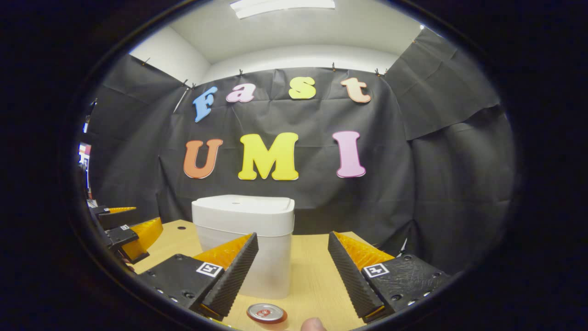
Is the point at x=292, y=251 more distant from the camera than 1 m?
no
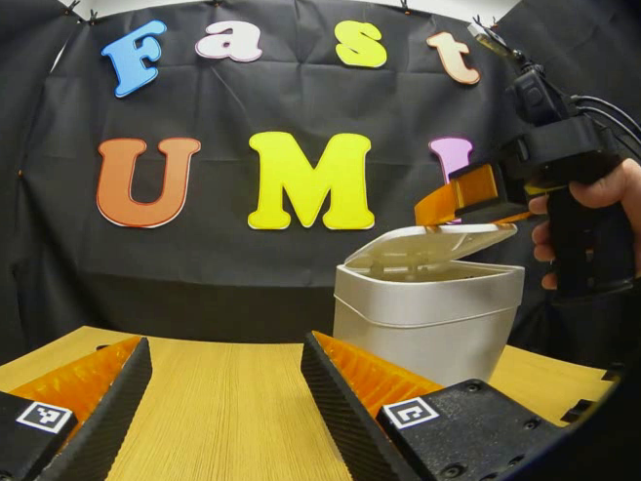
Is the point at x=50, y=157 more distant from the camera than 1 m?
no
